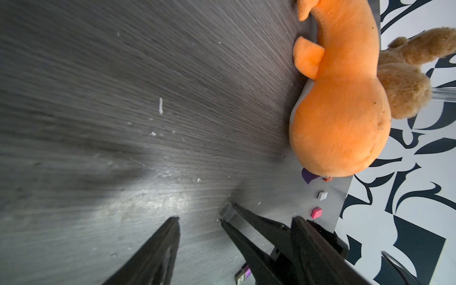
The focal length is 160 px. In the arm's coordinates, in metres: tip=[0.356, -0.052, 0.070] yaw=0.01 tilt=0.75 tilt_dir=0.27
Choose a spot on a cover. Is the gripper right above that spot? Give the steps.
Cover: at (225, 212)
Spot straight below the gripper: (189, 186)
Offset right in the picture ≈ 0.040 m
Offset up in the picture ≈ -0.048 m
Picture right, in the arm's axes = (cos(yaw), sin(yaw)) = (cos(0.01), sin(0.01)) = (1.000, 0.010)
Picture up, in the arm's axes = (-sin(yaw), cos(yaw)) = (-0.010, 1.000)
Move = offset right × picture right + offset up × picture up = 0.040 × (1.000, 0.010) + (-0.048) × (-0.010, 1.000) = (0.040, -0.048) m
Goal = tip + move = (0.356, -0.052) + (0.040, -0.048) = (0.396, -0.100) m
Distance to move = √(0.040² + (-0.048)²) = 0.062 m
Lined up (within 0.02 m)? 0.062 ≥ 0.02, so no
